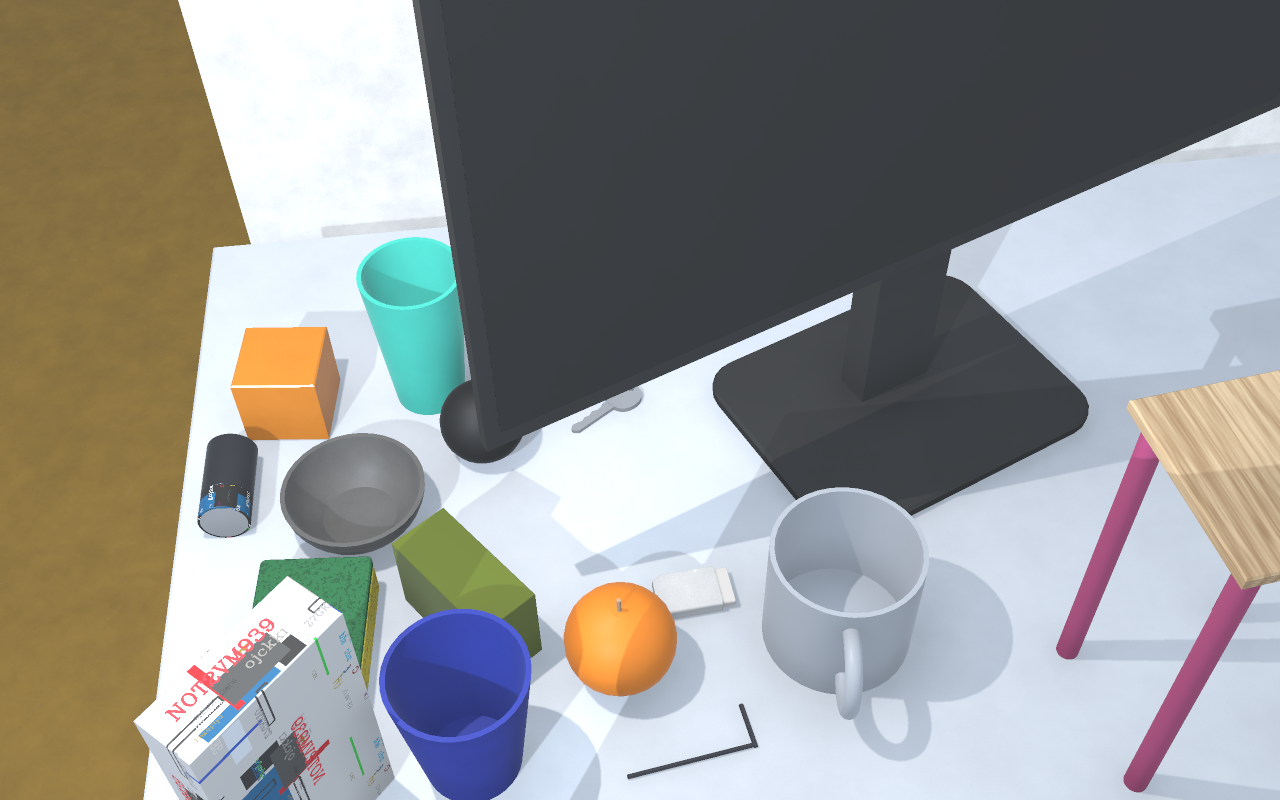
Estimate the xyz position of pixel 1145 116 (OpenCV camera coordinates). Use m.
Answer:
(0.320, -0.179, 0.881)

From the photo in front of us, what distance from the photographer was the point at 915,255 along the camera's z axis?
853 mm

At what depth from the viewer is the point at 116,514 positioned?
206.2 cm

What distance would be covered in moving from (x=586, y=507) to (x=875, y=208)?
0.892 feet

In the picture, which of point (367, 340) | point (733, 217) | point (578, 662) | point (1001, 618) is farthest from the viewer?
point (367, 340)

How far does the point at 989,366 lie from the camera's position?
97.6 cm

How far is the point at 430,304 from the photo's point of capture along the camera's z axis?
2.882 feet

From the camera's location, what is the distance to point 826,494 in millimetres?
814

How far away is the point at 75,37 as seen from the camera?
113.59 inches

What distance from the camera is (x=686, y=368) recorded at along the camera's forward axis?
0.99 metres

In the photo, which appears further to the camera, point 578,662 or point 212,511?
point 212,511

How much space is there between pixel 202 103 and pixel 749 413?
2092 mm

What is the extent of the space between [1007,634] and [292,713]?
0.43m

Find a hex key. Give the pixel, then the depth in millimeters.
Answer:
[706,756], 790 millimeters

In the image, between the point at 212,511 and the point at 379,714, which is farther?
the point at 212,511

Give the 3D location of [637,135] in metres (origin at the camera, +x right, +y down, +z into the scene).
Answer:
(-0.001, -0.126, 0.665)

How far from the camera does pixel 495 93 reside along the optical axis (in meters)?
0.60

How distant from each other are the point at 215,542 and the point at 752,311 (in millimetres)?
379
